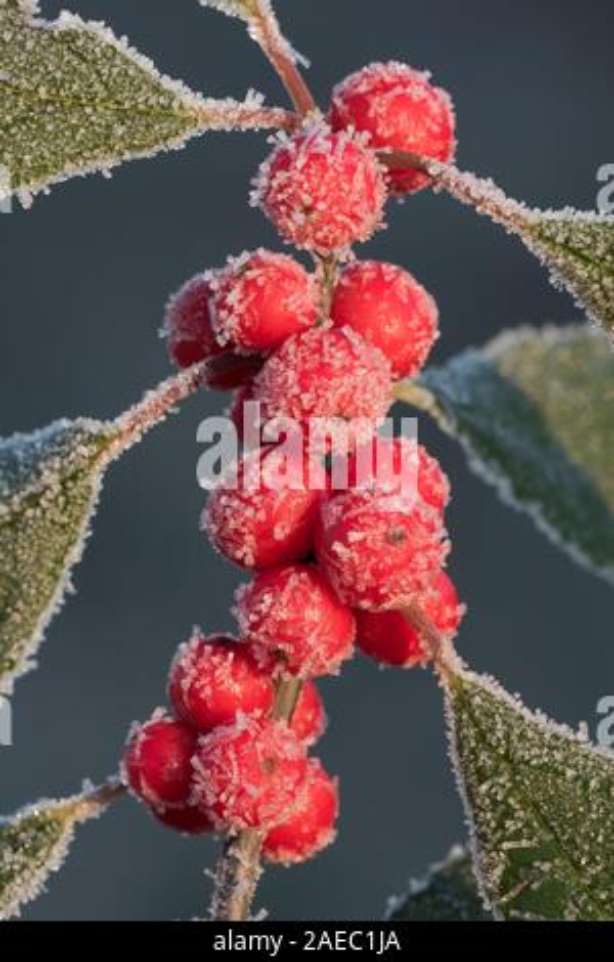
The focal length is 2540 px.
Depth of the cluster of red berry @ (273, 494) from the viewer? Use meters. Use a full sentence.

The cluster of red berry @ (273, 494) lies at roughly 0.152 m from the camera.

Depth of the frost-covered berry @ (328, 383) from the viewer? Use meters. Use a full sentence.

The frost-covered berry @ (328, 383) lies at roughly 0.150 m from the camera.

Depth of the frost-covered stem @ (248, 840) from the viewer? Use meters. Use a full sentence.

The frost-covered stem @ (248, 840) lies at roughly 0.149 m from the camera.

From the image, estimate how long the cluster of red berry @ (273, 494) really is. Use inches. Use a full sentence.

The length of the cluster of red berry @ (273, 494) is about 1.9 in.

